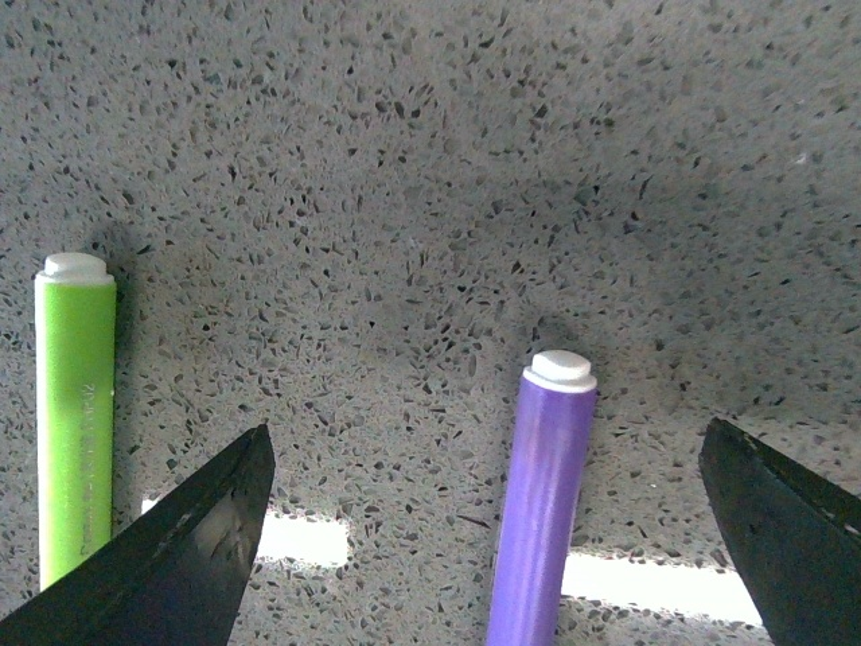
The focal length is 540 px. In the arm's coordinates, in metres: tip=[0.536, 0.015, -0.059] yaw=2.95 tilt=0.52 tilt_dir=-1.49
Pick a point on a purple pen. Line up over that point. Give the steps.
Purple pen: pixel (542, 513)
Going straight down, the gripper lands at: (482, 423)
Error right in the image ≈ 0.013 m
Error up in the image ≈ -0.017 m
Image right, in the arm's axes = (cos(yaw), sin(yaw)) = (cos(2.95), sin(2.95)) = (-0.982, 0.190)
Image up, in the arm's axes = (-sin(yaw), cos(yaw)) = (-0.190, -0.982)
Move = error right × image right + error up × image up = 0.013 × (-0.982, 0.190) + (-0.017) × (-0.190, -0.982) = (-0.010, 0.019) m
Target = tip + move = (0.536, 0.015) + (-0.010, 0.019) = (0.526, 0.034) m
Distance to move = √((-0.010)² + 0.019²) = 0.021 m
Lined up before moving (within 0.02 m)? 0.021 ≥ 0.02, so no
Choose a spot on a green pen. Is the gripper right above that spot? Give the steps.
Green pen: pixel (74, 431)
Going straight down, the gripper lands at: (482, 423)
Error right in the image ≈ -0.096 m
Error up in the image ≈ -0.004 m
Image right, in the arm's axes = (cos(yaw), sin(yaw)) = (cos(2.95), sin(2.95)) = (-0.982, 0.190)
Image up, in the arm's axes = (-sin(yaw), cos(yaw)) = (-0.190, -0.982)
Move = error right × image right + error up × image up = -0.096 × (-0.982, 0.190) + (-0.004) × (-0.190, -0.982) = (0.095, -0.014) m
Target = tip + move = (0.536, 0.015) + (0.095, -0.014) = (0.631, 0.001) m
Distance to move = √(0.095² + (-0.014)²) = 0.096 m
Lined up (within 0.02 m)? 0.096 ≥ 0.02, so no
